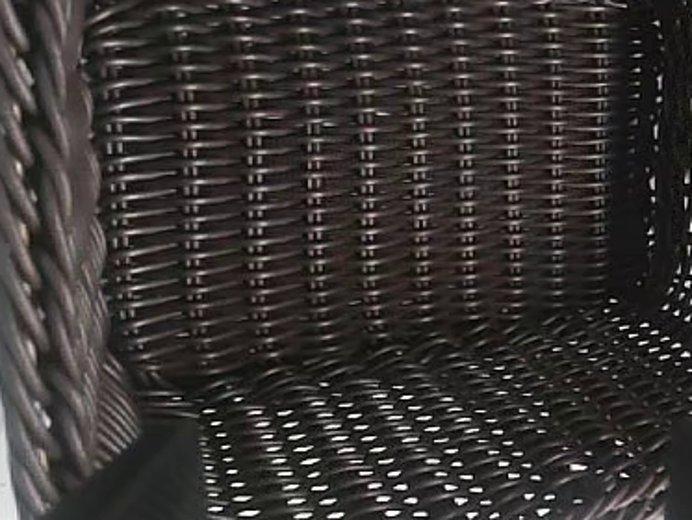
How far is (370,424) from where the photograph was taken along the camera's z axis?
0.295 m

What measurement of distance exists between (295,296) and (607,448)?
0.111 metres

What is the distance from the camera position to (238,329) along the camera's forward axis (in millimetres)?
315

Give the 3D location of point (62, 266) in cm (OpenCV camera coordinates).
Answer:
(-5.1, 0.1, 18.2)

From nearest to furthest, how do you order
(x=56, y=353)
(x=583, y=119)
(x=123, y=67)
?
(x=56, y=353) < (x=123, y=67) < (x=583, y=119)

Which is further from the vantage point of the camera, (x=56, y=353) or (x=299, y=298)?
(x=299, y=298)

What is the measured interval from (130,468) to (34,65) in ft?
0.310

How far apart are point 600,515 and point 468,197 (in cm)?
12.7

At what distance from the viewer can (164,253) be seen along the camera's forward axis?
0.978 feet

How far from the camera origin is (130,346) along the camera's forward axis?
30.0cm

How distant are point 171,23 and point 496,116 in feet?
0.391

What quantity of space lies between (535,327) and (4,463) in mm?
186

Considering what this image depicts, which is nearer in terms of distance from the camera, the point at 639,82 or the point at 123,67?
the point at 123,67

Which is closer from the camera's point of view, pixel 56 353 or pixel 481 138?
pixel 56 353

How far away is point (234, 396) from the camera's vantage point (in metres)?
0.308

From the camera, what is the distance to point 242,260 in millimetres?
309

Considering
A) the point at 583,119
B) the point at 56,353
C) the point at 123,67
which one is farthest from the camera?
the point at 583,119

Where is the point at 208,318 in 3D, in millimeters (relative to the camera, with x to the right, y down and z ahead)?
(-43, 18, 309)

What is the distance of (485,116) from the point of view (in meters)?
0.338

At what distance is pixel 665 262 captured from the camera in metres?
0.379

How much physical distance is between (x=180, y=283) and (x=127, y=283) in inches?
0.66

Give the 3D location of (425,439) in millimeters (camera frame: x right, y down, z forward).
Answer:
(24, 54, 287)

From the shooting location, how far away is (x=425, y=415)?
0.298 meters
